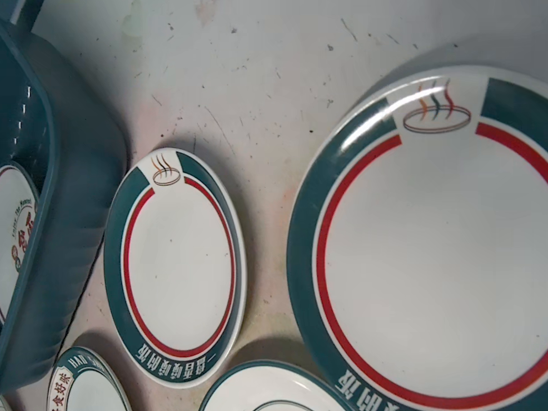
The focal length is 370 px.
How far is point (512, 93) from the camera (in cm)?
17.3
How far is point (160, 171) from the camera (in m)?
0.317
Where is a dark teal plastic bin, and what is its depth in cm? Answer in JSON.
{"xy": [26, 115], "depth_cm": 45.2}
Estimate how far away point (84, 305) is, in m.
0.416
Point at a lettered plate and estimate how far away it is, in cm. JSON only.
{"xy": [175, 267], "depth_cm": 32.5}
